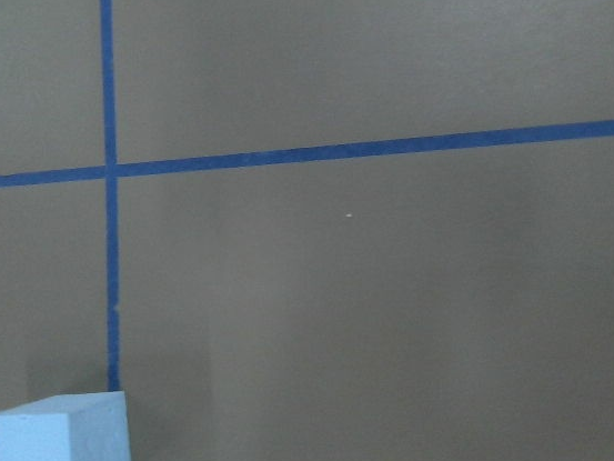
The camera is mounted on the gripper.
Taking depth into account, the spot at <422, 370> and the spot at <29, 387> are 28.1 cm apart.
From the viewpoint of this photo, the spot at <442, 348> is 32.1 cm away.
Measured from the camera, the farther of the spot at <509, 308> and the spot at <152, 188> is the spot at <152, 188>.
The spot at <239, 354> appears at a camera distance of 34.6 cm.
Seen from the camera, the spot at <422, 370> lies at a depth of 32.3 cm.
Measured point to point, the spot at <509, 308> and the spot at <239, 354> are 17.7 cm apart.
